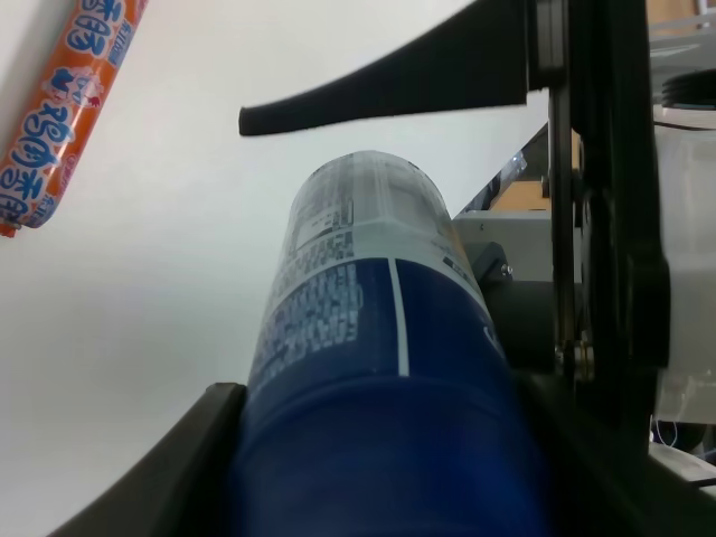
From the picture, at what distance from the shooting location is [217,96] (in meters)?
0.396

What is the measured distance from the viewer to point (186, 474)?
0.257ft

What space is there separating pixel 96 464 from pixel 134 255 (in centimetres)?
10.9

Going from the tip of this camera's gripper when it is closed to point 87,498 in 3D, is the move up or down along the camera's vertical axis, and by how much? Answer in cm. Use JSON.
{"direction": "down", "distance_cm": 8.9}

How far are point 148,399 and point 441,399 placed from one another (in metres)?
0.322

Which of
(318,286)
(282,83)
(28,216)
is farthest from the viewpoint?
(282,83)

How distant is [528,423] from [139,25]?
1.077ft

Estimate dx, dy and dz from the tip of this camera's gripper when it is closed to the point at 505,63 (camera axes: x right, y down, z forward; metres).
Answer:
(0.025, -0.069, 0.016)

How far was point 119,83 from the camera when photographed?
349 mm

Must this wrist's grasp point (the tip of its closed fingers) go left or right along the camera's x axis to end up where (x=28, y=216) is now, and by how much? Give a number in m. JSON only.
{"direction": "left", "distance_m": 0.147}

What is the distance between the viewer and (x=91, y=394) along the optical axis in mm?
349

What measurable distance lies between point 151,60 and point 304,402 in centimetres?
32.2

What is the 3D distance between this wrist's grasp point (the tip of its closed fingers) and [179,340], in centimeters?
28.8

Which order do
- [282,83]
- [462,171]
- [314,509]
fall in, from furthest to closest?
[462,171], [282,83], [314,509]

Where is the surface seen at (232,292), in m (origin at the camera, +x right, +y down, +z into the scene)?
(-0.078, 0.014, 0.414)

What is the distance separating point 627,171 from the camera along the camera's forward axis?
0.368 feet

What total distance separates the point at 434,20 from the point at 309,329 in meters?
0.510

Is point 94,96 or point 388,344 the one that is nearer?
point 388,344

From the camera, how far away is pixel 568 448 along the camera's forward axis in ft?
0.279

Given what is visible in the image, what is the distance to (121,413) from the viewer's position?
36.2 centimetres

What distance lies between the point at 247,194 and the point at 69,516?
0.200 meters

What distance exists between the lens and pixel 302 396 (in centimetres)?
8.5

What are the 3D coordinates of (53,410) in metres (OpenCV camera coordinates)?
(-0.149, 0.068, 0.333)

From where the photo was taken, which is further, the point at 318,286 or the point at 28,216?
the point at 28,216

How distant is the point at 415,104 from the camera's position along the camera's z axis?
141 millimetres

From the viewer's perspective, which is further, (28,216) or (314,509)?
(28,216)

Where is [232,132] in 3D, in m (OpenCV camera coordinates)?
(-0.077, -0.081, 0.405)
